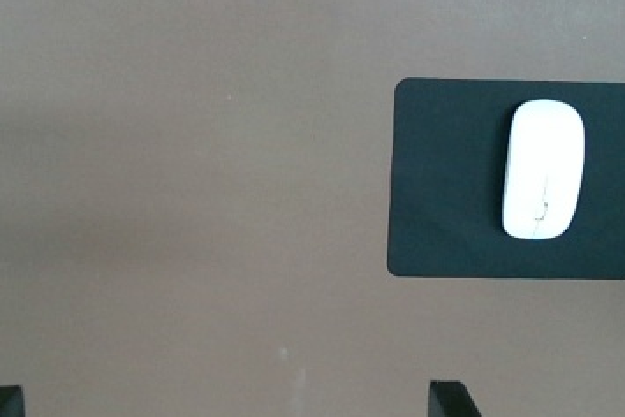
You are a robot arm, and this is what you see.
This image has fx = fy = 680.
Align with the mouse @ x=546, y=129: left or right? right
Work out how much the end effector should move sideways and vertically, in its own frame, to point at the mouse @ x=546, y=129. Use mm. right 226 millimetres, up 36 millimetres
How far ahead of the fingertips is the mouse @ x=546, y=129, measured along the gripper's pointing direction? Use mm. 379 millimetres
